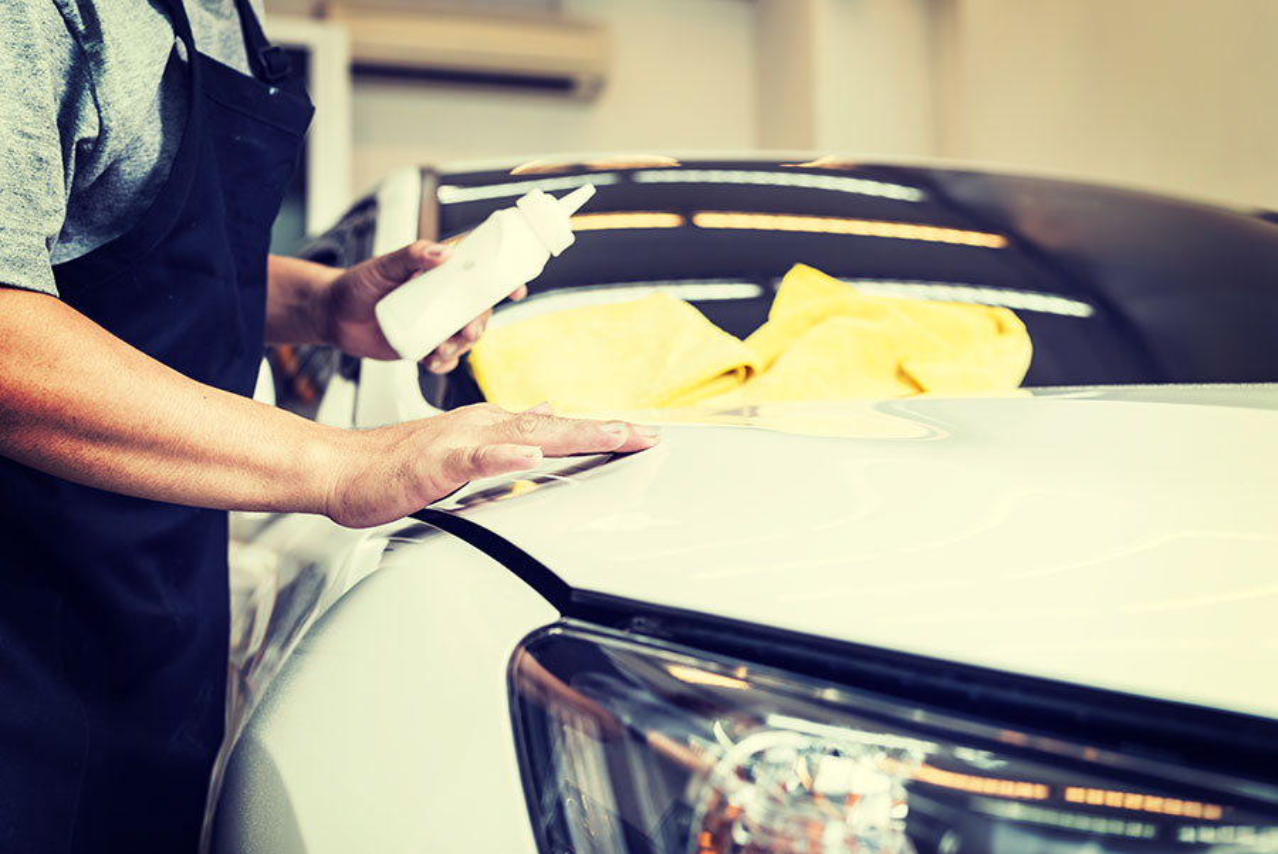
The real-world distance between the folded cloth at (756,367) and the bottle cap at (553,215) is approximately 16.1 cm.
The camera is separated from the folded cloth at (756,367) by 86.8 cm.
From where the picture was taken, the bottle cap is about 78.4 cm away.
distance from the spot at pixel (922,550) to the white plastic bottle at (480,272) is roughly 32.9 cm
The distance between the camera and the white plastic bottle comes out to 79.0 cm.
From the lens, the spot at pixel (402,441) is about 63.3 cm away.
